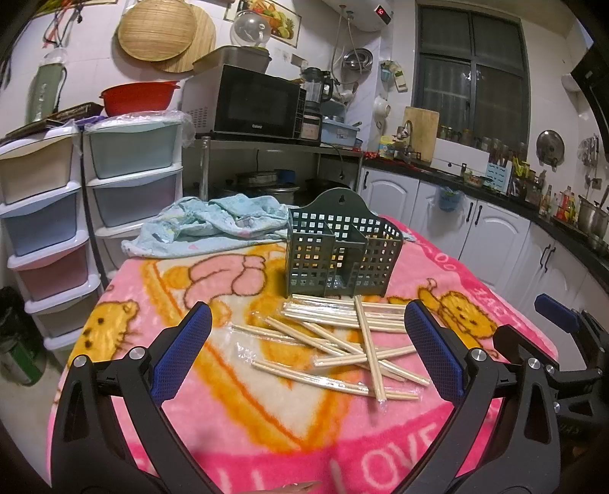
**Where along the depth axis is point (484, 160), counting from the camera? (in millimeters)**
1420 millimeters

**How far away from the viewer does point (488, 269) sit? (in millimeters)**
1189 millimeters

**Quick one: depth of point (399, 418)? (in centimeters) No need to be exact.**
18 centimeters

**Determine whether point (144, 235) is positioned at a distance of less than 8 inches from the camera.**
no

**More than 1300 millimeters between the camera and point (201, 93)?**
no

